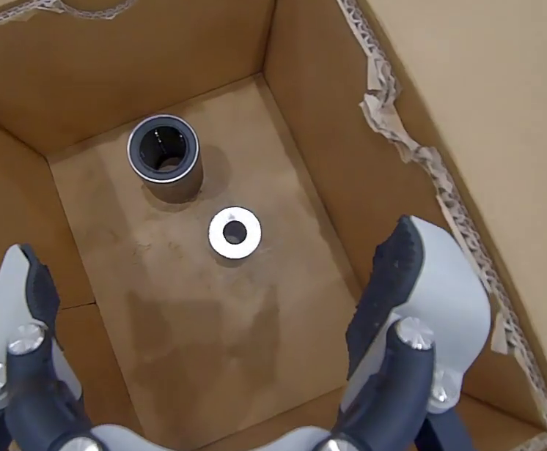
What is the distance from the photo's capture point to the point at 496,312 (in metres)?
0.17

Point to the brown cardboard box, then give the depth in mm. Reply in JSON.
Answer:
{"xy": [180, 35], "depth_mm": 232}

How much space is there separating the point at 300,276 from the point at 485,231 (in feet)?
0.54

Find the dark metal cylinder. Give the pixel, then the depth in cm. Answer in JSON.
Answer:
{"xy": [163, 152], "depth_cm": 28.0}

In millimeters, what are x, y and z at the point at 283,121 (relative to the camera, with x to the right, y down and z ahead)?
(7, -96, 325)

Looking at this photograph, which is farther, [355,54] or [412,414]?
[355,54]

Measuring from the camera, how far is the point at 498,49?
17.6cm

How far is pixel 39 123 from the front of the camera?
0.24 m

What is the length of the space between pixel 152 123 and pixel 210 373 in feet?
0.67

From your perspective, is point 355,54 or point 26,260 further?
point 355,54

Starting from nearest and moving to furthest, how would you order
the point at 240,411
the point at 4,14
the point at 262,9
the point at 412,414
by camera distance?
the point at 412,414 < the point at 4,14 < the point at 262,9 < the point at 240,411

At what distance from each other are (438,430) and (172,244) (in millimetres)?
253

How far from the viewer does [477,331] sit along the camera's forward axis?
0.280 feet

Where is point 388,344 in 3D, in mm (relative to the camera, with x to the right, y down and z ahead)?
(25, 27, 81)

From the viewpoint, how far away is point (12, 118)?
224 millimetres

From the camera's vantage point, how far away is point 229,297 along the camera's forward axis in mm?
295

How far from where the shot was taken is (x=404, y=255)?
92 millimetres

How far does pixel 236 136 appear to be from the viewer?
0.32 m

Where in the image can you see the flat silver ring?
(234, 233)

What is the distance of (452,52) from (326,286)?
195 millimetres
